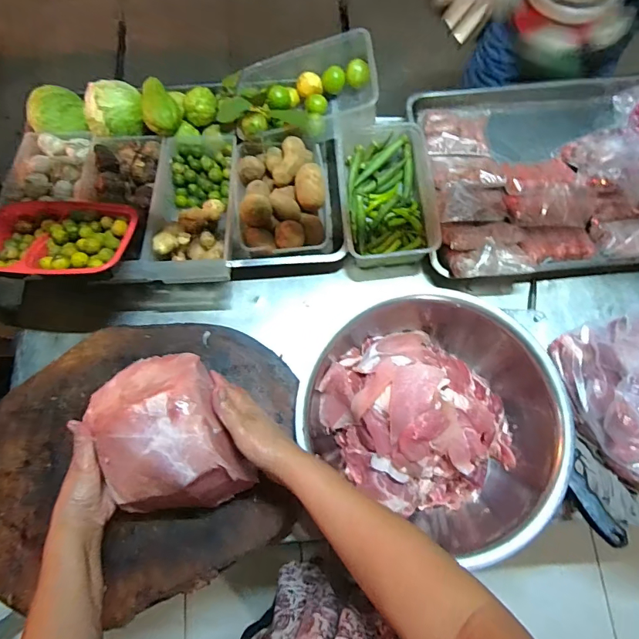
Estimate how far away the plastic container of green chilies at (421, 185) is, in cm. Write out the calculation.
Endpoints: (388, 121), (388, 266)
True size ≈ 26.8 cm
Size in the image = 266 - 121 = 145 px
Focal length ≈ 430 px
Distance from the camera = focal length · true size / size in the image = 430 · 26.8 / 145 = 79.5 cm
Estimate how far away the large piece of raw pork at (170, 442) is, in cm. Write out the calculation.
Endpoints: (138, 359), (210, 508)
True size ≈ 19.5 cm
Size in the image = √((210 - 138)² + (508 - 359)²) = 165 px
Distance from the camera = focal length · true size / size in the image = 430 · 19.5 / 165 = 50.8 cm
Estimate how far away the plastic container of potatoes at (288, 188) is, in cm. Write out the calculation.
Endpoints: (285, 137), (284, 254)
True size ≈ 20.7 cm
Size in the image = √((285 - 284)² + (254 - 137)²) = 117 px
Distance from the camera = focal length · true size / size in the image = 430 · 20.7 / 117 = 76.1 cm
